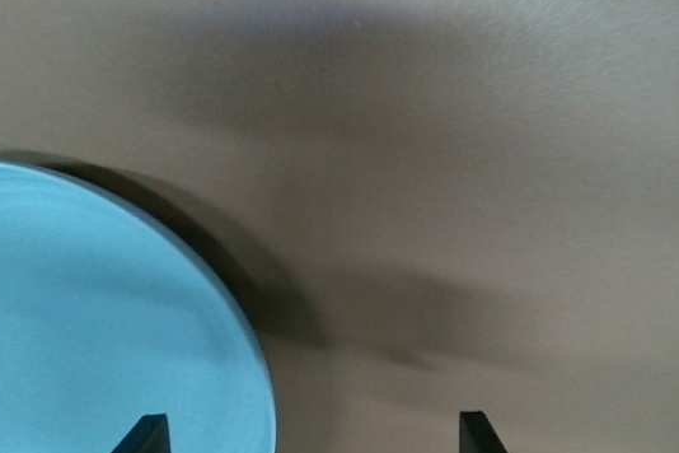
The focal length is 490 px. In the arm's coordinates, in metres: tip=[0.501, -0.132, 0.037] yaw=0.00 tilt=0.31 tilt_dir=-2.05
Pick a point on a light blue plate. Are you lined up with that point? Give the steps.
Light blue plate: at (68, 341)
Where the gripper would land: (335, 350)
Offset right in the image ≈ -0.118 m
Offset up in the image ≈ -0.005 m
Image right, in the arm's axes = (cos(yaw), sin(yaw)) = (cos(0.00), sin(0.00)) = (1.000, 0.000)
Image up, in the arm's axes = (-sin(yaw), cos(yaw)) = (0.000, 1.000)
Move = offset right × image right + offset up × image up = -0.118 × (1.000, 0.000) + (-0.005) × (0.000, 1.000) = (-0.118, -0.005) m
Target = tip + move = (0.501, -0.132) + (-0.118, -0.005) = (0.383, -0.137) m
Length of the move = √((-0.118)² + (-0.005)²) = 0.118 m
Lined up (within 0.02 m)? 0.118 ≥ 0.02, so no
